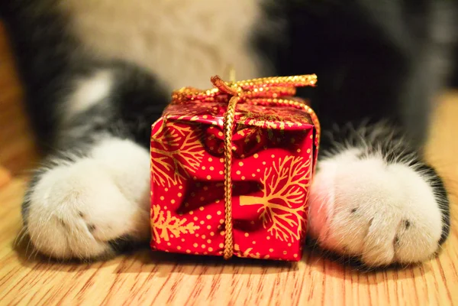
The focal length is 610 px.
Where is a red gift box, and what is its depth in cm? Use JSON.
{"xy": [234, 170], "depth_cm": 13.9}
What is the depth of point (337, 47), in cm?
16.6
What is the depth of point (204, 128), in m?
0.14
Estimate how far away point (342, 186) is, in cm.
14.6
